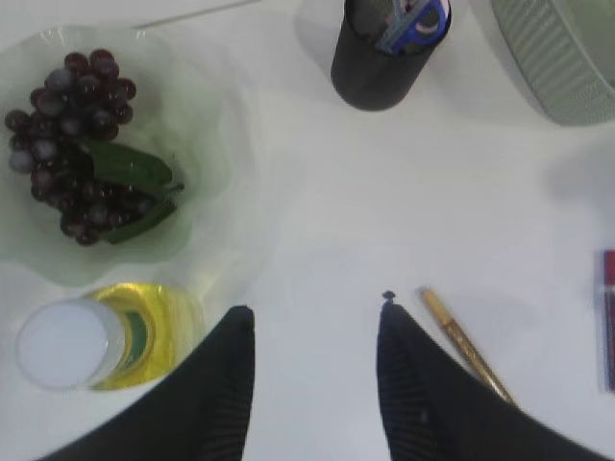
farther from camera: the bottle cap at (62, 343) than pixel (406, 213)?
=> No.
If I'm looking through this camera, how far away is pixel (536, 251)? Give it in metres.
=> Approx. 0.44 m.
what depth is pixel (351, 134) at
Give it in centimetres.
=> Approx. 45 cm.
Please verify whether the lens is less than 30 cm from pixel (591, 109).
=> No.
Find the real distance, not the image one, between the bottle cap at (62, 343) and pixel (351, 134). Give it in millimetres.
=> Approx. 319 mm.
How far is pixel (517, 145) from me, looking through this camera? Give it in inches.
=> Approx. 18 in.
